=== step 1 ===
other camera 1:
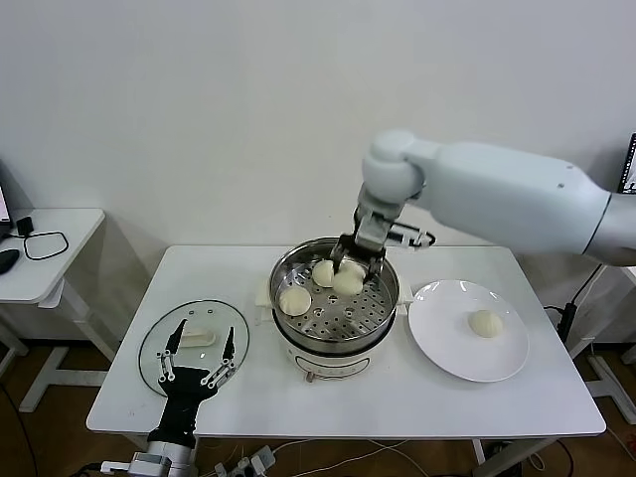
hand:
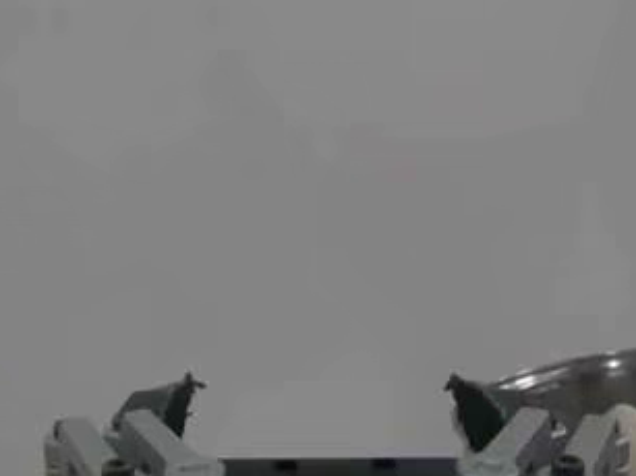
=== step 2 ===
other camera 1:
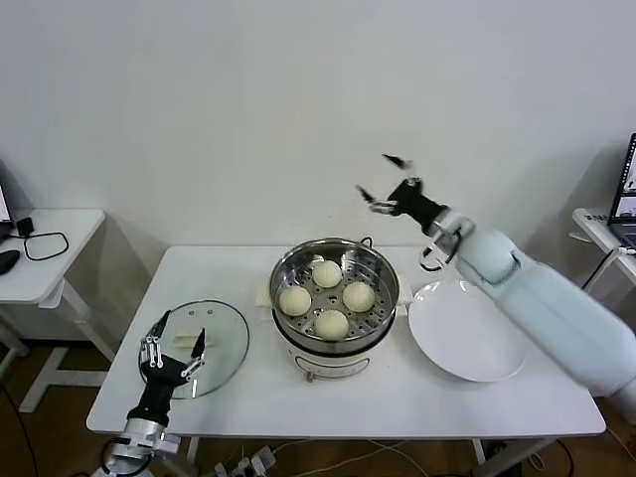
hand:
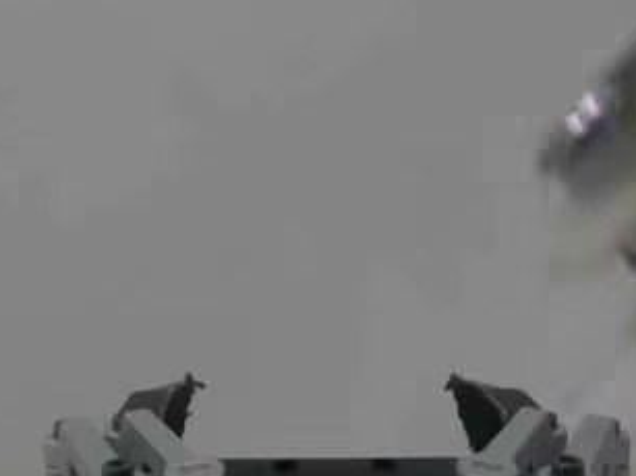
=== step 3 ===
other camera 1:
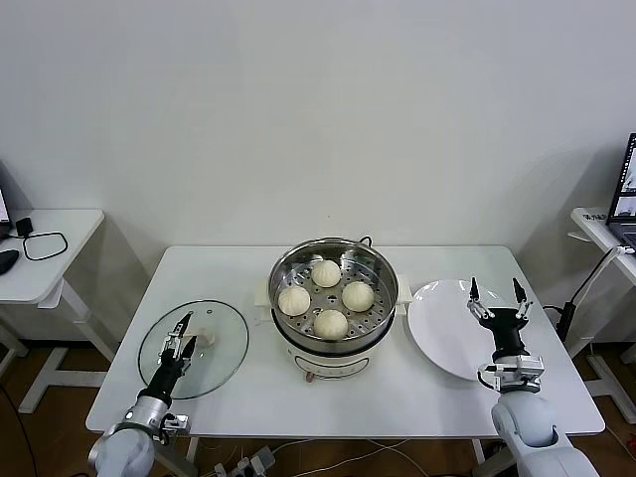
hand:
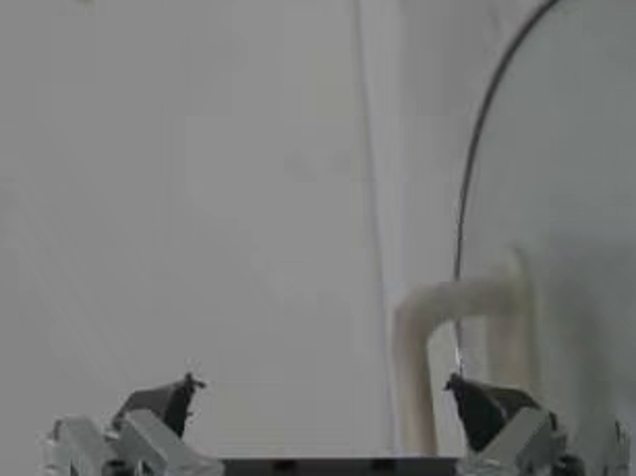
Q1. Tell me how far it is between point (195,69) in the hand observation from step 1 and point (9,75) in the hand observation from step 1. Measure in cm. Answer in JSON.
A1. {"answer_cm": 18.2}

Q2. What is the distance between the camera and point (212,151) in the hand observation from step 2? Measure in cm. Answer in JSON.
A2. {"answer_cm": 64.4}

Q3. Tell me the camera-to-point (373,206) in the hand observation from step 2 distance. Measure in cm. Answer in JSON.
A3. {"answer_cm": 64.1}

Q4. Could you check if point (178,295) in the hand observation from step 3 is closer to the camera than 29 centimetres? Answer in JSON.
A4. {"answer": false}

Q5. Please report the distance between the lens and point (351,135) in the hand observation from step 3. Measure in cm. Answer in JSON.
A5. {"answer_cm": 63.4}

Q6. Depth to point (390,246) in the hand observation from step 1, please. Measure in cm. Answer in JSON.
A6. {"answer_cm": 70.8}

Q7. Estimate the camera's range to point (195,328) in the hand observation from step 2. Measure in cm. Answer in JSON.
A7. {"answer_cm": 62.8}

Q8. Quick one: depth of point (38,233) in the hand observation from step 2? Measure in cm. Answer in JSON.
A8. {"answer_cm": 62.9}

